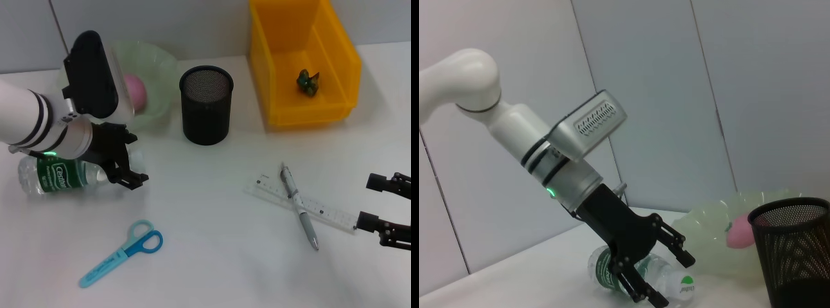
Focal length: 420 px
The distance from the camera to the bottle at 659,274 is 517 mm.
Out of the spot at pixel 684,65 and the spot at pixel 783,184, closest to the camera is the spot at pixel 783,184.
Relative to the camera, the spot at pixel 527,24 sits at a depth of 971 mm.
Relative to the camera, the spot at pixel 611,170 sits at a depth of 1067 mm.
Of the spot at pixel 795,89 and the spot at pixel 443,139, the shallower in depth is the spot at pixel 795,89.
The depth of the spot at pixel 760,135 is 668 mm.
